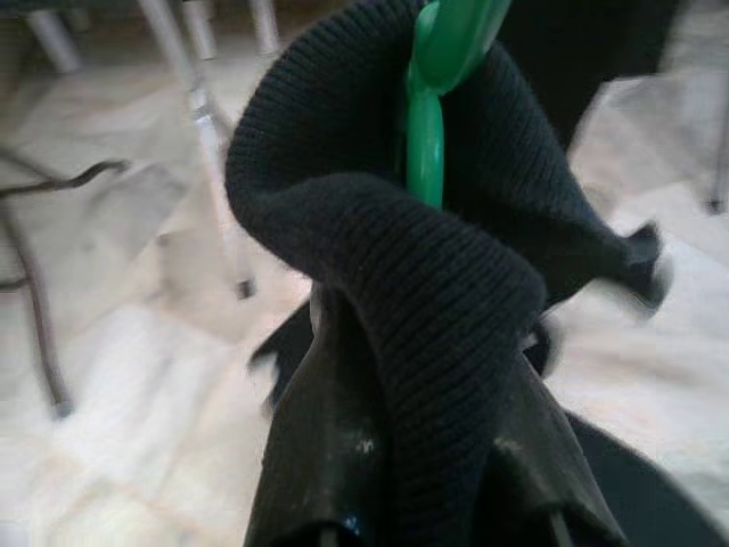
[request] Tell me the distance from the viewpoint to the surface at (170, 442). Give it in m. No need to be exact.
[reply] 0.73m
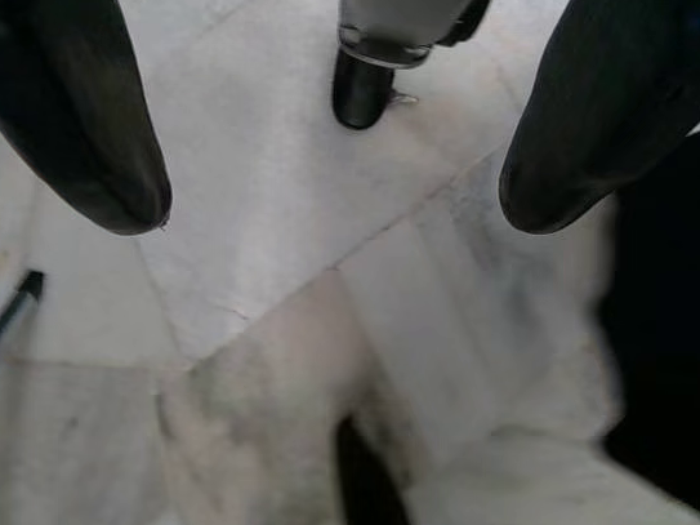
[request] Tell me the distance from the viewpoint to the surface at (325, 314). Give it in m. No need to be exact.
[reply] 0.64m
